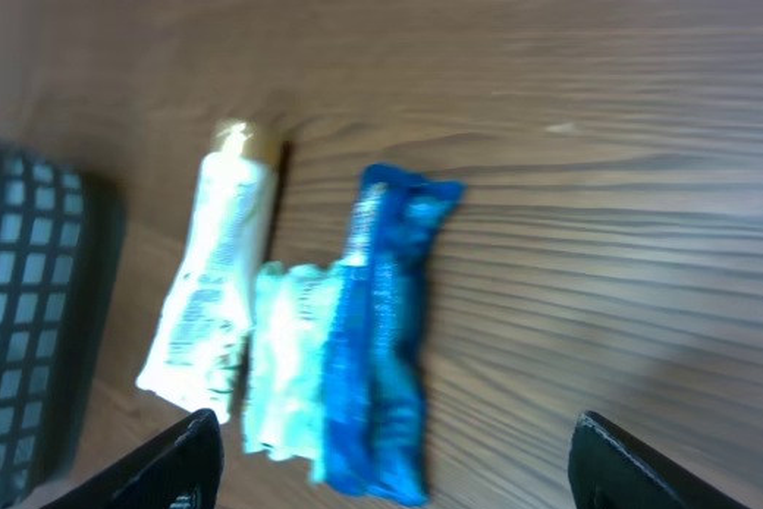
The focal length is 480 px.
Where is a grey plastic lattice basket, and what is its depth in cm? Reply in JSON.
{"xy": [24, 220], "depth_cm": 40.0}
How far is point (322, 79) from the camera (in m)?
0.336
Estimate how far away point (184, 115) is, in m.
0.436
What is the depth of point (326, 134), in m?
0.329
